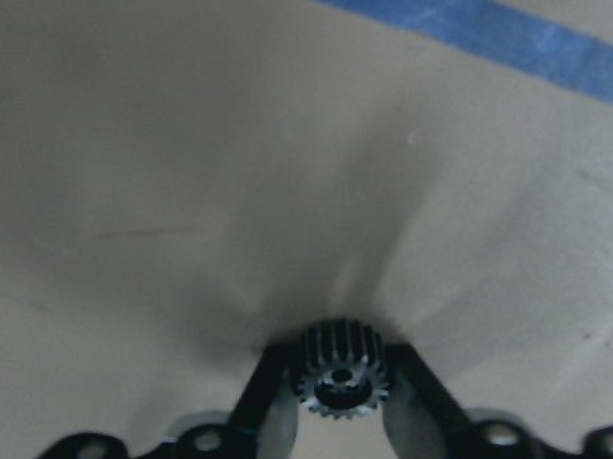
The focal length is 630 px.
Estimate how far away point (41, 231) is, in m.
0.13
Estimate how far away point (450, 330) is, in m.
0.15
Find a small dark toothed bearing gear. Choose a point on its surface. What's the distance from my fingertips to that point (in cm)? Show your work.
Where the fingertips would meet: pixel (338, 380), depth ≈ 16.0 cm
Small dark toothed bearing gear: pixel (341, 382), depth ≈ 14.4 cm
Forward = object depth - fingertip depth = 14.4 - 16.0 = -1.6 cm
Right of the fingertips ≈ 0.0 cm
Down from the fingertips ≈ -0.6 cm
Straight-line distance = √(forward² + right² + down²) = √((-1.6)² + 0.0² + (-0.6)²) = 1.7 cm
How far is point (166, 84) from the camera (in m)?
0.12
